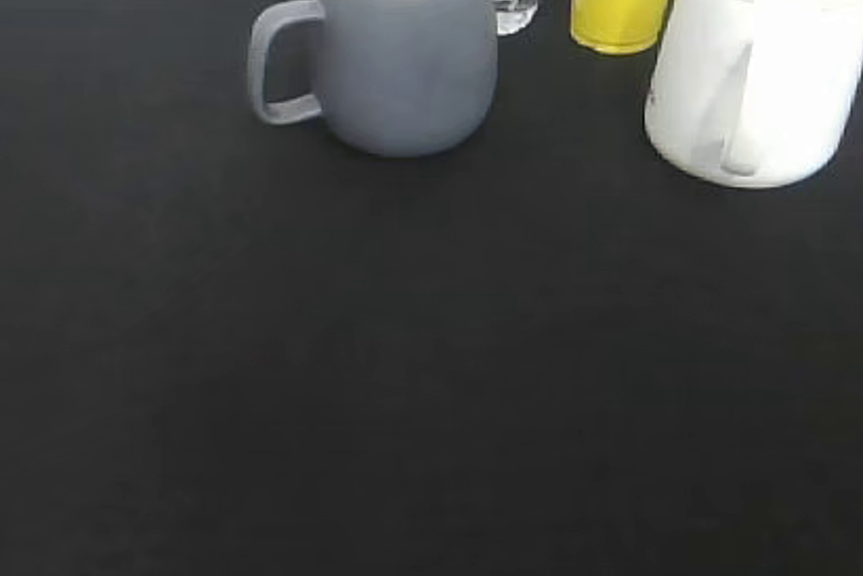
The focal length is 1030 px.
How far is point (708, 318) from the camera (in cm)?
41.4
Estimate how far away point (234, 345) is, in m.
0.407
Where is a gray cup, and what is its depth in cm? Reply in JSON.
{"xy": [406, 49], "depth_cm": 45.1}
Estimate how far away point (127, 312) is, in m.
0.421
